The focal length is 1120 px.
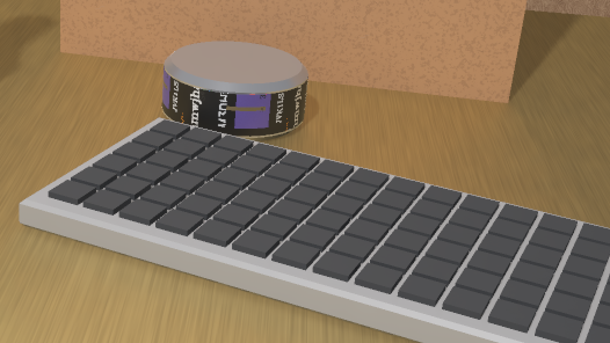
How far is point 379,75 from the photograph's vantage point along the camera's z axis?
73.7cm

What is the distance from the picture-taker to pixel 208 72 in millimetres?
632

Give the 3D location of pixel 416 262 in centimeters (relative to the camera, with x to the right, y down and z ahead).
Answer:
(4.9, 4.0, 49.0)

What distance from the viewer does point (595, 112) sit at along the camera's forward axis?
0.73 metres

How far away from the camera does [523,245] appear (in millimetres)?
516

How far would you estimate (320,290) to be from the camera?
0.46 m

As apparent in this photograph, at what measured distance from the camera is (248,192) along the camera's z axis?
1.747 feet

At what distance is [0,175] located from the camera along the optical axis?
1.849ft

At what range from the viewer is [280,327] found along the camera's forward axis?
0.46 m

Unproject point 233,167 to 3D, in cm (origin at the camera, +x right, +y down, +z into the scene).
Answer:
(-3.6, -0.2, 56.1)

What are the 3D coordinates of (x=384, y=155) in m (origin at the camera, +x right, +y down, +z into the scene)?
(0.045, -0.009, 0.635)

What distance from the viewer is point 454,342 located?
0.45 m
